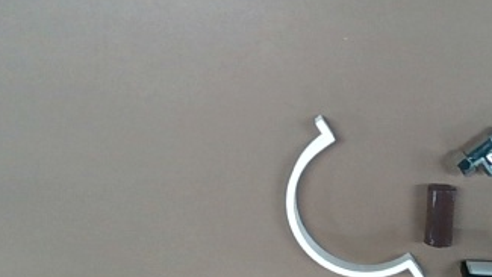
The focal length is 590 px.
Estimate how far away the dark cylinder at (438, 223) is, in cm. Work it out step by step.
Real span ≈ 6.4 cm
Endpoints: (437, 245), (442, 184)
Apparent span = √((442 - 437)² + (245 - 184)²) = 61 px
Distance = focal length · real span / apparent span = 590 · 6.4 / 61 = 61.9 cm
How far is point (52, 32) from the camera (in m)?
0.617
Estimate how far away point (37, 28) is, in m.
0.617
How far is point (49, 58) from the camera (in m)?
0.622
